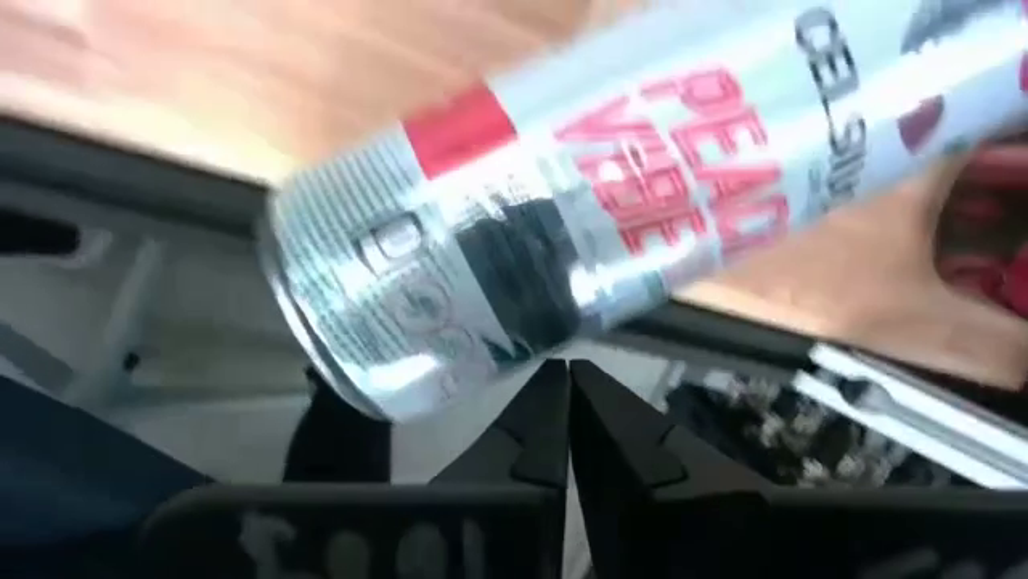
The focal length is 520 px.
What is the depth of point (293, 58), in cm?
12.0
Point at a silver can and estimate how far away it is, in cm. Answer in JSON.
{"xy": [561, 242], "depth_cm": 8.9}
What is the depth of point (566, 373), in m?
0.10
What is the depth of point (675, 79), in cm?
8.8
